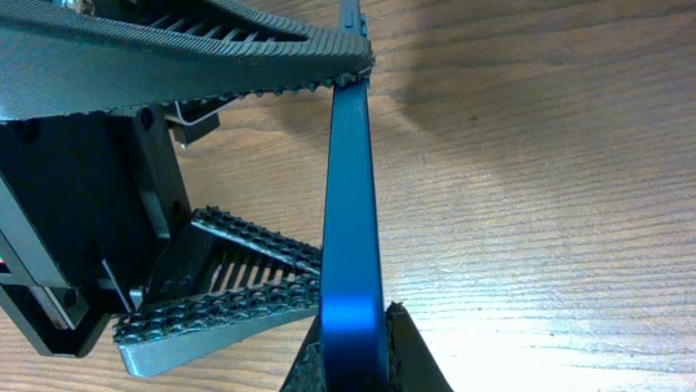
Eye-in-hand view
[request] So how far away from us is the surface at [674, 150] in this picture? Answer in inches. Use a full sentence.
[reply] Seen from the camera, the surface at [674, 150] lies at a depth of 8.4 inches.
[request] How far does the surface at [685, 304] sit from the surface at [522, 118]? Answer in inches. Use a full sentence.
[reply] The actual distance between the surface at [522, 118] and the surface at [685, 304] is close to 4.9 inches.
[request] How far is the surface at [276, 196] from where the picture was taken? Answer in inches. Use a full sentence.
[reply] The camera is separated from the surface at [276, 196] by 11.8 inches.
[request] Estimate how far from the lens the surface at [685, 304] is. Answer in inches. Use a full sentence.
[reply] The distance between the lens and the surface at [685, 304] is 8.2 inches.
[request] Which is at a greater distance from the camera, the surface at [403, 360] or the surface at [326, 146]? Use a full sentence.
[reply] Of the surface at [403, 360] and the surface at [326, 146], the more remote from the camera is the surface at [326, 146].
